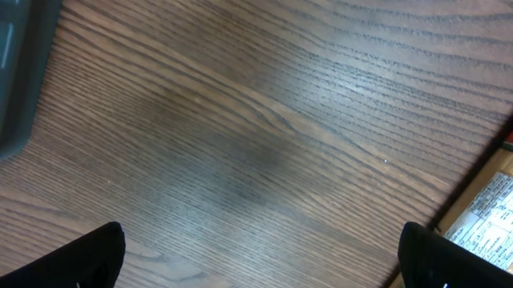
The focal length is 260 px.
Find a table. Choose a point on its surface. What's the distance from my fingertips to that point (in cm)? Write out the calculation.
Where the fingertips would meet: pixel (255, 236), depth ≈ 9.5 cm
Table: pixel (264, 120), depth ≈ 19.3 cm
Forward = object depth − fingertip depth = 19.3 − 9.5 = 9.8 cm
Right of the fingertips ≈ 0.6 cm
Down from the fingertips ≈ -5.2 cm
Total distance = √(forward² + right² + down²) = √(9.8² + 0.6² + (-5.2)²) = 11.1 cm
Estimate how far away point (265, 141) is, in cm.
19.7
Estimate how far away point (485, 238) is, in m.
0.179
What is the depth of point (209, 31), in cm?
17.9
